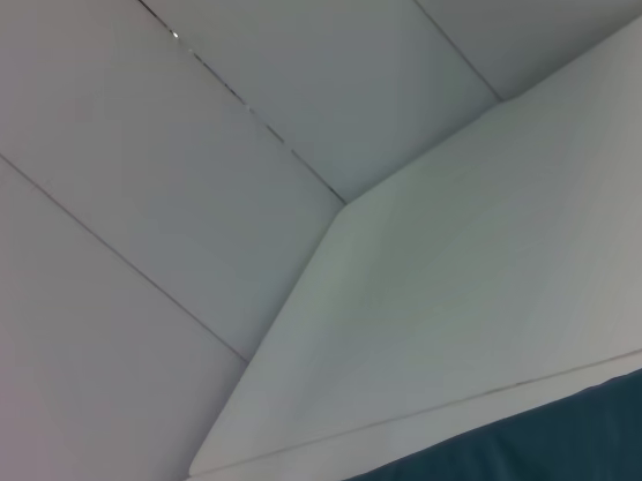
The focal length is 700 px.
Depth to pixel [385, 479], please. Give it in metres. That's 0.567 m.
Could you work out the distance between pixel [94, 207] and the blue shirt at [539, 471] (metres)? Roughly 0.744 m.
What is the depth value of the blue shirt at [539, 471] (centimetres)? I'd say 44.1 cm.
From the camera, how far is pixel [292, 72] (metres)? The camera is 1.119 m from pixel [292, 72].
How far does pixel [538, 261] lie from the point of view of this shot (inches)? It's about 24.9 in away.
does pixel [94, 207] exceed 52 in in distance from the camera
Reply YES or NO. NO
